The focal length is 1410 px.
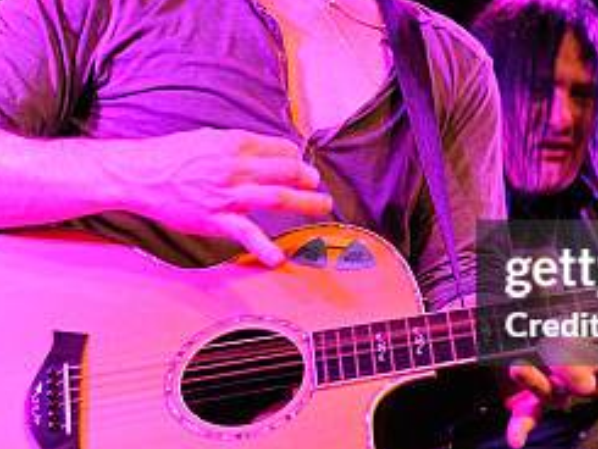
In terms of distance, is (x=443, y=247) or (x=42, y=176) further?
(x=443, y=247)

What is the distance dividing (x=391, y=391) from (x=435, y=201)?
524mm

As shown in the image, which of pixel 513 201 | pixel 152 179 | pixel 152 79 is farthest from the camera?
pixel 513 201

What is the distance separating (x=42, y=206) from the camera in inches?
85.4

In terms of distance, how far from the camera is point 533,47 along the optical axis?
4.46m

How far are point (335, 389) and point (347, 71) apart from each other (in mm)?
716

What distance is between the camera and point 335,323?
2.18 m

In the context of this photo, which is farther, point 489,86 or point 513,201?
point 513,201

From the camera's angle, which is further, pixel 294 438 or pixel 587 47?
pixel 587 47

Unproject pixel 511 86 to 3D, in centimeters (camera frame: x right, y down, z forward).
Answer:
(67, -44, 443)

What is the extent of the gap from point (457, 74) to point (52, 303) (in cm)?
98

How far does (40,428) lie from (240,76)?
704 millimetres

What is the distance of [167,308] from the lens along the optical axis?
86.7 inches

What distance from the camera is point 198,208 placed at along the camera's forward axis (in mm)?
2065

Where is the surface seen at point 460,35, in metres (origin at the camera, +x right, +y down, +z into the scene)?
(0.33, -0.38, 2.82)

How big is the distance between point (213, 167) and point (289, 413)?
0.39 m

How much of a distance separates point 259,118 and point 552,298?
59 centimetres

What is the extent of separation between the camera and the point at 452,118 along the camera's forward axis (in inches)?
107

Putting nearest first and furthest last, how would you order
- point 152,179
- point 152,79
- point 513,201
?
point 152,179, point 152,79, point 513,201

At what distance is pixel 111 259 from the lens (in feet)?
7.39

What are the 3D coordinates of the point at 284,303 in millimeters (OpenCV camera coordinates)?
(-22, 122, 2203)

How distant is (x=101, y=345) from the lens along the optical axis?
2.17 metres

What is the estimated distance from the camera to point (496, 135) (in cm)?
278
